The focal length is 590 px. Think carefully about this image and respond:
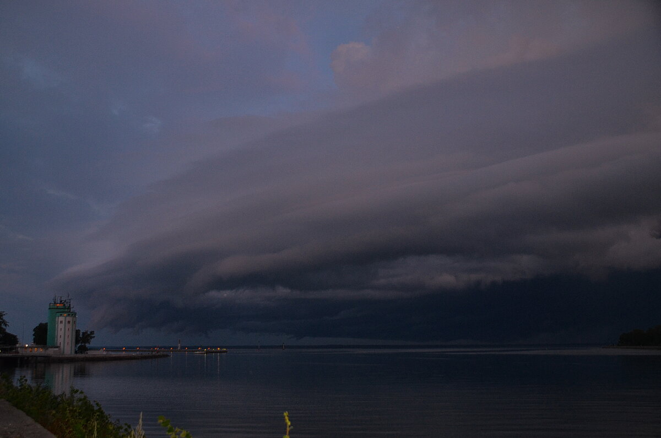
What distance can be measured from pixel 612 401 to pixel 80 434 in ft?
162

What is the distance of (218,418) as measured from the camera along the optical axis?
138ft

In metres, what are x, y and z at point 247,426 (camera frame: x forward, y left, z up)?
(37.94, 5.36, -13.34)

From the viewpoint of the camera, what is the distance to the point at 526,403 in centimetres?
5153

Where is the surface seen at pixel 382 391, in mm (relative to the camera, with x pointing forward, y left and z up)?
(63312, -5581, -18486)

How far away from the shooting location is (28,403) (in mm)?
25641

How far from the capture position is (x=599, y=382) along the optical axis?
74.6 m

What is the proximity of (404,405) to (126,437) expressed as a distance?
35382mm

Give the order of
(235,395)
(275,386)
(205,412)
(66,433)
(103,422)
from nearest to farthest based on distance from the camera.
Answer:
(66,433) → (103,422) → (205,412) → (235,395) → (275,386)

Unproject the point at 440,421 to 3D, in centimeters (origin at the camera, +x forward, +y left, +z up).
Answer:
(4059, -755, -1390)

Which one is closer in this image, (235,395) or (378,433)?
(378,433)

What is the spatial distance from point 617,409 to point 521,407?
726cm

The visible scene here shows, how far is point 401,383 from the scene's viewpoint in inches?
2943

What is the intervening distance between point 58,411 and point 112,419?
51.5ft

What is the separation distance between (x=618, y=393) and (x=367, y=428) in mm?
35630

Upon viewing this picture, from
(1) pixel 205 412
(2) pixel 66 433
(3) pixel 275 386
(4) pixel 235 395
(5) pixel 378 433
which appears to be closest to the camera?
(2) pixel 66 433

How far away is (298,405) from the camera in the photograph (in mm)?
50844

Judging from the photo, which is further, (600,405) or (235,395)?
(235,395)

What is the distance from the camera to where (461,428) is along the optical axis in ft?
123

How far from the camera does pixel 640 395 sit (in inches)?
2234

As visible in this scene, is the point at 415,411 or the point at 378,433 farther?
the point at 415,411

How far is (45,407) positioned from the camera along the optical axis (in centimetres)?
2642

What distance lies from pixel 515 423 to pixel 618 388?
33.3m
